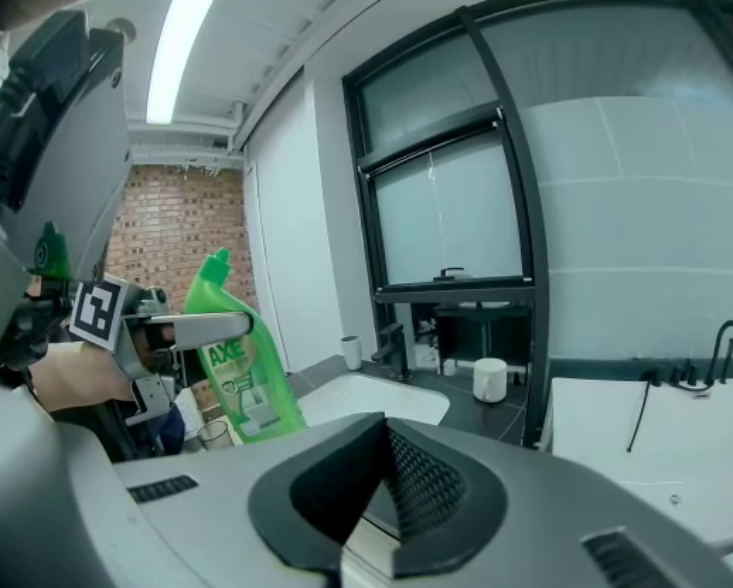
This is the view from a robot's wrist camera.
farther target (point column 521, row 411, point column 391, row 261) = Point column 391, row 261
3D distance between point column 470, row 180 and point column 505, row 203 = 21.0 centimetres
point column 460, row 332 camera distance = 112.5 centimetres
